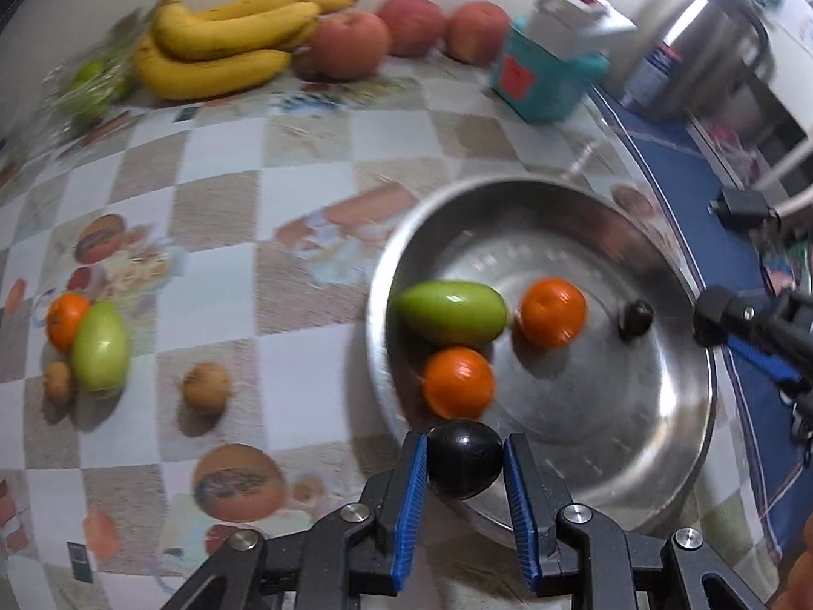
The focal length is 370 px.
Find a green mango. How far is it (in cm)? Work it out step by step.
Location: (449, 313)
Opposite edges: (398, 311), (507, 315)
Apparent size = sqrt((507 - 398)**2 + (315 - 311)**2) = 109 px
Physical size ~ 5.6 cm
Depth = focal length * physical size / apparent size = 370 * 5.6 / 109 = 19.0 cm
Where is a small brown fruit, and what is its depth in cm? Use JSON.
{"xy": [207, 387], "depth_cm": 14.7}
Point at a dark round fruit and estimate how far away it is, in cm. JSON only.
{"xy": [462, 449], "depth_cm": 11.8}
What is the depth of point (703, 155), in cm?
42.8
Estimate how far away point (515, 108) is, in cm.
30.4
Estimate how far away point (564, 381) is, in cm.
22.6
